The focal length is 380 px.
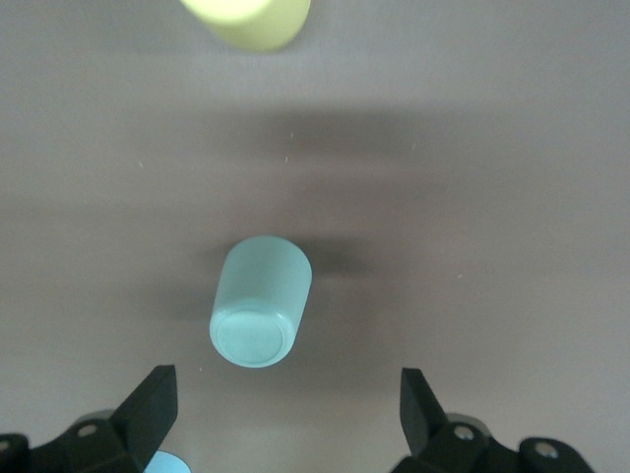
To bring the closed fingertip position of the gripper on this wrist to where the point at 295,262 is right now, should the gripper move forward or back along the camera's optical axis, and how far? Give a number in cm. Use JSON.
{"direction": "forward", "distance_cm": 13.4}

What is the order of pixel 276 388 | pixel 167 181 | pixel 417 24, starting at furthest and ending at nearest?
1. pixel 276 388
2. pixel 167 181
3. pixel 417 24

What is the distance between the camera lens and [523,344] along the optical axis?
1.144 ft

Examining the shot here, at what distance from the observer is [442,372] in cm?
36.4

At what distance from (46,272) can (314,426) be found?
29.2 centimetres

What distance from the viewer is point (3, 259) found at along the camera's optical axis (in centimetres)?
32.0

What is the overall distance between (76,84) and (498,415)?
1.549 ft

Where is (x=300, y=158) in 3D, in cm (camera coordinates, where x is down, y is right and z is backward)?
(-5.9, -1.2, -28.3)

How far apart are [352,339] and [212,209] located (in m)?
0.170

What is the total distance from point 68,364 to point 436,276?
356 millimetres

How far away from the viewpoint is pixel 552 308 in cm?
33.3

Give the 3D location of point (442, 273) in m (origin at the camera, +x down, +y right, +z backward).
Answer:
(0.030, 0.105, -0.321)

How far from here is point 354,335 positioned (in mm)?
347

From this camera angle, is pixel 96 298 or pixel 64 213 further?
pixel 96 298

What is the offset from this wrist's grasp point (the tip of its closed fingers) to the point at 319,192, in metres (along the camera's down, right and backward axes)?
(-0.095, 0.012, -0.130)

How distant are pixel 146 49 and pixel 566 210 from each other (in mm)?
331

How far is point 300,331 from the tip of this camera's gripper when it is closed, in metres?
0.185

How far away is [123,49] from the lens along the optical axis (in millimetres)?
255

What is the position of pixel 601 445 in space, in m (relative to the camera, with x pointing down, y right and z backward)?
(0.220, 0.301, -0.400)

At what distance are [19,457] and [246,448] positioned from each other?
35.7 cm

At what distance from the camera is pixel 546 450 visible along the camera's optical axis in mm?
95

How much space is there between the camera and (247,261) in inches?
11.11

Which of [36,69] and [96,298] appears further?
[96,298]

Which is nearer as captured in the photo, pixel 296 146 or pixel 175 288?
pixel 296 146

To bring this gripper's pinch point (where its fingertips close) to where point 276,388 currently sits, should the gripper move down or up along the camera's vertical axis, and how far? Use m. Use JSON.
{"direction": "down", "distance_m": 0.089}

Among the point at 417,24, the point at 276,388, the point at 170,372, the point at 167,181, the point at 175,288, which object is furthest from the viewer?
the point at 276,388

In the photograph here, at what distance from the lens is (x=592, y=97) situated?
0.863 feet
